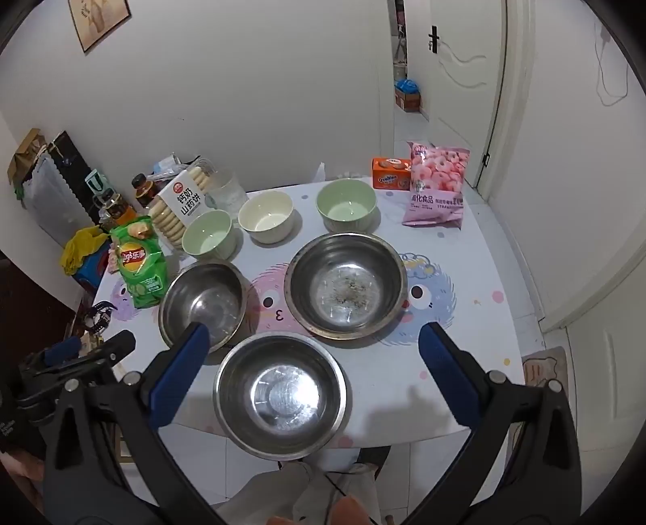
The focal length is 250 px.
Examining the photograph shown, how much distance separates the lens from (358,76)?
799 mm

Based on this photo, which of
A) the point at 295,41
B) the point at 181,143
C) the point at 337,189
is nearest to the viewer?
the point at 337,189

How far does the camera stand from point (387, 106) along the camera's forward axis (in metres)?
0.904

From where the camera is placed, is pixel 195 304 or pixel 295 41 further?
pixel 295 41

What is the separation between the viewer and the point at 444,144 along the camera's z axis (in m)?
1.607

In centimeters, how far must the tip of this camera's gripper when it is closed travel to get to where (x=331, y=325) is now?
26.0

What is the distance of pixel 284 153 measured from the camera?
3.690 feet

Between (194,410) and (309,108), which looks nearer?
(194,410)

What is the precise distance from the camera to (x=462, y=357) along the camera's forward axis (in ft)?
0.256

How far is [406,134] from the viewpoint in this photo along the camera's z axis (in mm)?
1954

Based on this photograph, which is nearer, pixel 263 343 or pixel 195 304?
pixel 263 343

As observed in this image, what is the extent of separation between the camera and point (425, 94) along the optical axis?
1.860 meters

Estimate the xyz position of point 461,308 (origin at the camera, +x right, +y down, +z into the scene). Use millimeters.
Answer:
(245, 89, 349)

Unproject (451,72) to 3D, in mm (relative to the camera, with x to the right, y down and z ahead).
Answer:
(926, -1213, 1117)

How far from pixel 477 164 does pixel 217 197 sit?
5.185ft

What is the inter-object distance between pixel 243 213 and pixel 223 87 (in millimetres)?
748

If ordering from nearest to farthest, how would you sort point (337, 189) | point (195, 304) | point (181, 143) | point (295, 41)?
point (195, 304) < point (337, 189) < point (295, 41) < point (181, 143)

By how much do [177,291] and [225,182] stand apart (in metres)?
0.253

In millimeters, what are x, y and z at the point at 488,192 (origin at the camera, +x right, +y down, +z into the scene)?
(1144, -404, 1281)

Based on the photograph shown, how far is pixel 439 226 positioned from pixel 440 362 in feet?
1.397

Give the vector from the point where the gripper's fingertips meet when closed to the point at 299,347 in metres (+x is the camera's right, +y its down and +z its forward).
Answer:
(-0.019, 0.093, 0.201)

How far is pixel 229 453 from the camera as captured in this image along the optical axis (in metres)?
0.795

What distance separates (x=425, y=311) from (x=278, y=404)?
0.885ft

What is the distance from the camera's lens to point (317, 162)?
1.176m

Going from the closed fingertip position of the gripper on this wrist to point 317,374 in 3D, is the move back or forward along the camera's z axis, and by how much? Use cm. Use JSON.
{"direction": "forward", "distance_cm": 20.6}

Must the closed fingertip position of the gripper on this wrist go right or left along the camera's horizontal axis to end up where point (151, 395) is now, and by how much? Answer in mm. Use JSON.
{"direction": "left", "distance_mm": 55}

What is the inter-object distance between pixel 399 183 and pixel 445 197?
0.128 m
